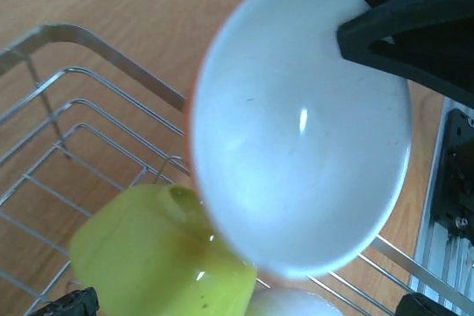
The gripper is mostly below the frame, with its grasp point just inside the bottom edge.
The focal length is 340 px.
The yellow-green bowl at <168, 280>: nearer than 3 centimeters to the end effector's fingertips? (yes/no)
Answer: No
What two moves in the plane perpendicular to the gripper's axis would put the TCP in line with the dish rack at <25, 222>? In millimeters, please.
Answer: To line the gripper up with the dish rack at <25, 222> in its own frame, it should move 166 millimeters to the left and 60 millimeters down.
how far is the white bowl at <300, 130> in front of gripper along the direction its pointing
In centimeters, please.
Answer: Approx. 11 centimeters.
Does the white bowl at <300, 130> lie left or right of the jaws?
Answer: Easy: right.
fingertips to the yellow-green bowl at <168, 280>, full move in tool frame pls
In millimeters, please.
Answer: It's 37 millimeters to the left, 37 millimeters down and 55 millimeters forward in the gripper's frame.
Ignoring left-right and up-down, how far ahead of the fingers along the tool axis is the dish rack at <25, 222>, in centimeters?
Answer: About 14 centimeters.
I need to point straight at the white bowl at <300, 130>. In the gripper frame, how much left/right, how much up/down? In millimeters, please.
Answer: The alignment correction needed for the white bowl at <300, 130> in the gripper frame is 28 millimeters to the right and 21 millimeters up.
